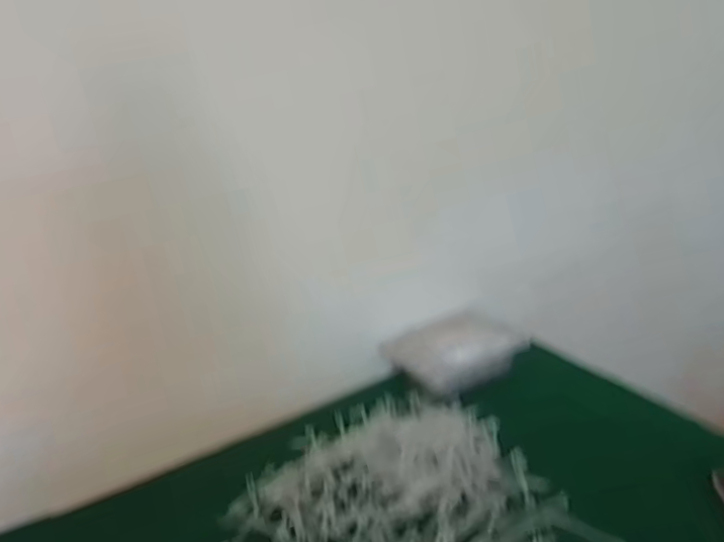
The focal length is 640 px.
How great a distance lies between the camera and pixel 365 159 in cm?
102.8

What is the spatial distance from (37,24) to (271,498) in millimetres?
646

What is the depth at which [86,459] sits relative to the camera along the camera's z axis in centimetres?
82.4

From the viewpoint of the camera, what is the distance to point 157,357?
2.997 ft

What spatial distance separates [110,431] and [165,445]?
0.255ft

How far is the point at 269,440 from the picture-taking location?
3.202ft

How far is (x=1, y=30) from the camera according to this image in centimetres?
78.0

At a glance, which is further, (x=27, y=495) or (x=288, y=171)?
(x=288, y=171)

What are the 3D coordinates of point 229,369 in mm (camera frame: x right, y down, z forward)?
(-200, 149, 969)

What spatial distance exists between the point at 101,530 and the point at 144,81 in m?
0.595

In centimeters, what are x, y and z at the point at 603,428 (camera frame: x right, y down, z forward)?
(31.9, 20.8, 85.1)

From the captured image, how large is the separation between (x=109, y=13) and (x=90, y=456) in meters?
0.577

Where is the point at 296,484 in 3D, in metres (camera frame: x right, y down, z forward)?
(-0.076, 0.248, 0.746)

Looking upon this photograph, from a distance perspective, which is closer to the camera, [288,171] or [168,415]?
[168,415]

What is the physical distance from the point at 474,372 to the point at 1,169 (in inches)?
25.85

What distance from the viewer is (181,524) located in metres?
0.873

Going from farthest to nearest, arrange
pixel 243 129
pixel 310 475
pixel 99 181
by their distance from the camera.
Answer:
pixel 243 129, pixel 99 181, pixel 310 475

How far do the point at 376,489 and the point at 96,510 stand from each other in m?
0.370

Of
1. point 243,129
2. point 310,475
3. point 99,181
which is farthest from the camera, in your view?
point 243,129

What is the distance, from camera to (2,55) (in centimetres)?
78.3

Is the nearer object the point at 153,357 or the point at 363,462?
the point at 363,462

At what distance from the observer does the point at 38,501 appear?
770mm

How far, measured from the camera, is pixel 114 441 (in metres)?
0.855
